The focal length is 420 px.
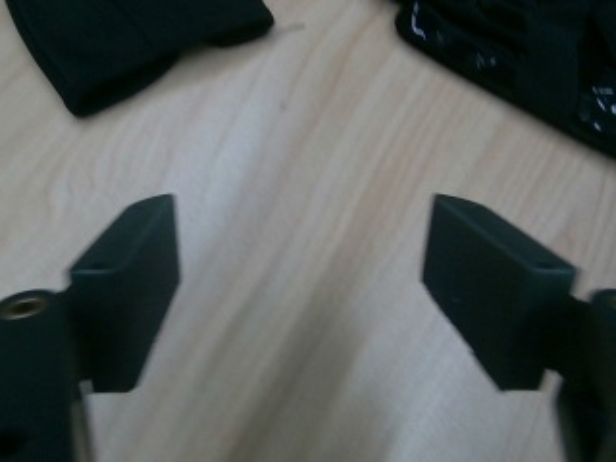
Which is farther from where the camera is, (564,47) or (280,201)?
(564,47)

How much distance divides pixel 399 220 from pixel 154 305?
0.310 feet

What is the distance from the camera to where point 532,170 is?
166 millimetres

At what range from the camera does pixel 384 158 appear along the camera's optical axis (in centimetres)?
16.1

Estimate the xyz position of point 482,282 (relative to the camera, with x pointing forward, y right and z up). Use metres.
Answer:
(0.085, 0.034, -0.010)

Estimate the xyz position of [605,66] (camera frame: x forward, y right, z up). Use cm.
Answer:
(17.3, 11.6, 6.5)

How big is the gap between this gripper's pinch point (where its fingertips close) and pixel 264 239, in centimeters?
3.5

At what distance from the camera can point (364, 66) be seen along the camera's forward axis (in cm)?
18.0

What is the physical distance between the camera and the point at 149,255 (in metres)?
0.081

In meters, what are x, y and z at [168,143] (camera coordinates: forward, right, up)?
(0.155, -0.053, 0.033)

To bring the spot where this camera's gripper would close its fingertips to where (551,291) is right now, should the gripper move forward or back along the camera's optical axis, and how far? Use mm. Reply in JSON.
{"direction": "back", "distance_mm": 38}

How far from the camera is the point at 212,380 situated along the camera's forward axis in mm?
123

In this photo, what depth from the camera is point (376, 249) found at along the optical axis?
0.145 metres

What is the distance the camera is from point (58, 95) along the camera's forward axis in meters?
0.159

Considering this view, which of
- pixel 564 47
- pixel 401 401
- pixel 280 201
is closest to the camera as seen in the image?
pixel 401 401

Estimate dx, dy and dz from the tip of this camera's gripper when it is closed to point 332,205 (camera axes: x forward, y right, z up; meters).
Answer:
(0.039, 0.007, 0.011)

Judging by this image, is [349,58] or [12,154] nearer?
[12,154]

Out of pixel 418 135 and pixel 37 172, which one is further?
pixel 418 135

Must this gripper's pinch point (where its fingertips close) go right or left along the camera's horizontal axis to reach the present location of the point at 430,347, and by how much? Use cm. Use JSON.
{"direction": "right", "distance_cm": 3.7}

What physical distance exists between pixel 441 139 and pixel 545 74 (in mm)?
49

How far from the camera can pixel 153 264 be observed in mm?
83

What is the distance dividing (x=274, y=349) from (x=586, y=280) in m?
0.109

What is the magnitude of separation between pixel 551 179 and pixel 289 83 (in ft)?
0.354

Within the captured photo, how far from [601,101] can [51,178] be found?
0.210m

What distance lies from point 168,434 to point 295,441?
0.119 feet

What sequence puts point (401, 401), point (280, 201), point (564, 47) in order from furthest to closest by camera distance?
1. point (564, 47)
2. point (280, 201)
3. point (401, 401)

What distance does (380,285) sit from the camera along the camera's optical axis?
14.0 centimetres
